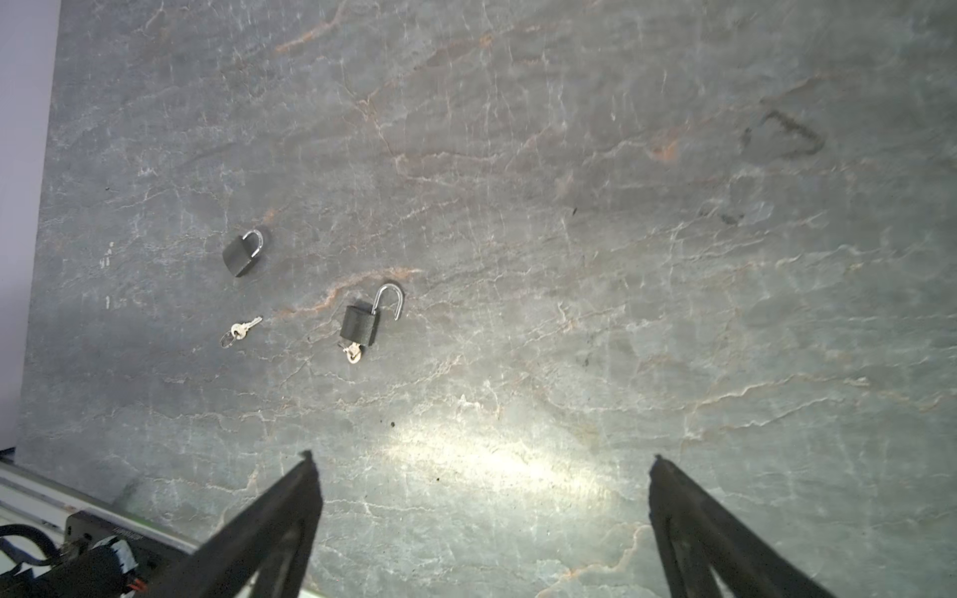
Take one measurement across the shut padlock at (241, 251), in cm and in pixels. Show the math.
Real span ≈ 4.9 cm
Edges: (227, 267), (261, 232)
Apparent span = √((261 − 227)² + (267 − 232)²) = 49 px
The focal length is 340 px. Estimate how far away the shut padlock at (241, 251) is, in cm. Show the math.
Distance = focal length × real span ÷ apparent span = 340 × 4.9 ÷ 49 = 34.0 cm
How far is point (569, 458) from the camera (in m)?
0.267
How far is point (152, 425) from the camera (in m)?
0.395
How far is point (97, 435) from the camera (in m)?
0.421
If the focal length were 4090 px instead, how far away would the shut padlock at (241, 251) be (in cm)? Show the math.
Distance = focal length × real span ÷ apparent span = 4090 × 4.9 ÷ 49 = 409.0 cm
